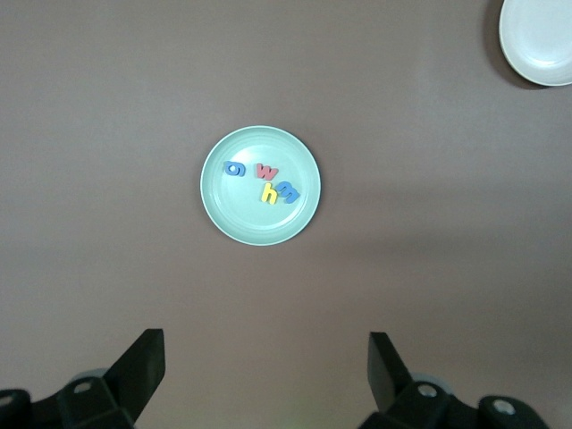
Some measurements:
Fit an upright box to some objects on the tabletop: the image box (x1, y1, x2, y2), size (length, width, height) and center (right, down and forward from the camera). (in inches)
mint green plate: [200, 126, 321, 246]; [7.7, 7.7, 0.8]; [-1.7, -1.8, 23.3] in

